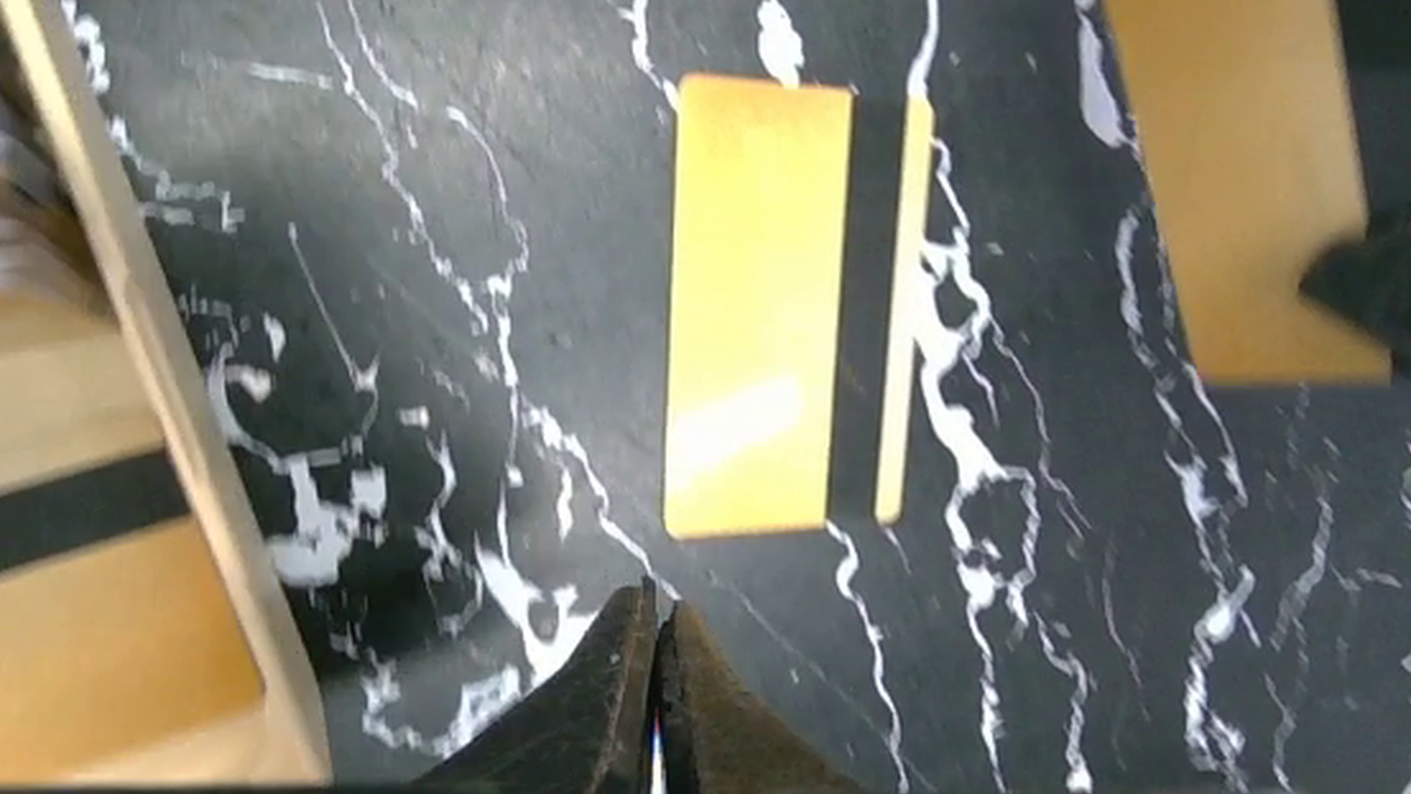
(1) How long is the striped gold card seen at column 802, row 182 in reality, in centimeters? Leave out the unit.
Solution: 8.6
